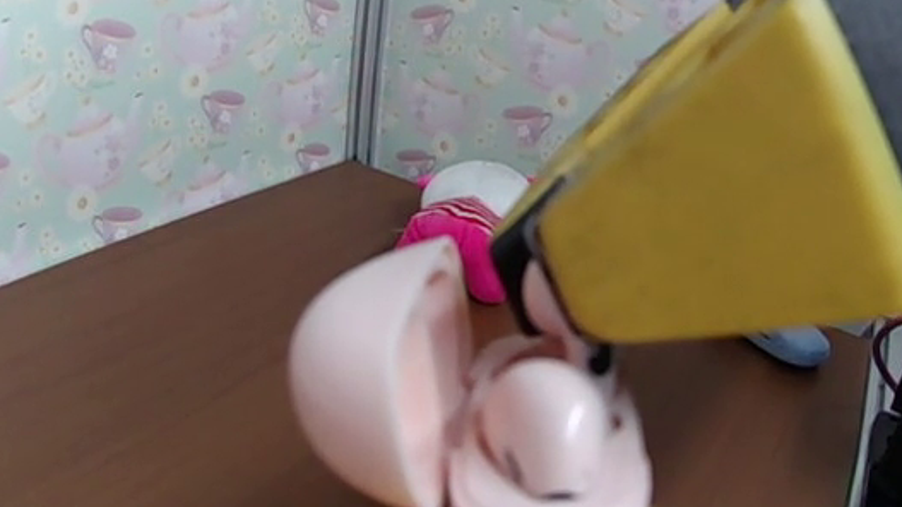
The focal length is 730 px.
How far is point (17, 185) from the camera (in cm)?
56.0
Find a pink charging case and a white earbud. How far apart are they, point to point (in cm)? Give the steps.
Pink charging case: at (387, 375), depth ≈ 6.3 cm
White earbud: at (545, 411), depth ≈ 6.5 cm
Gap across the image ≈ 1.5 cm
Depth gap = 6.5 − 6.3 = 0.2 cm
Total distance = √(gap across the image² + depth gap²) = √(1.5² + 0.2²) = 1.5 cm
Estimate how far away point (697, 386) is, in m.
0.58
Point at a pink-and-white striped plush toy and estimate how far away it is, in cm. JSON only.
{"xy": [468, 194], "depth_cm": 74.0}
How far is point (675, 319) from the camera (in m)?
0.07
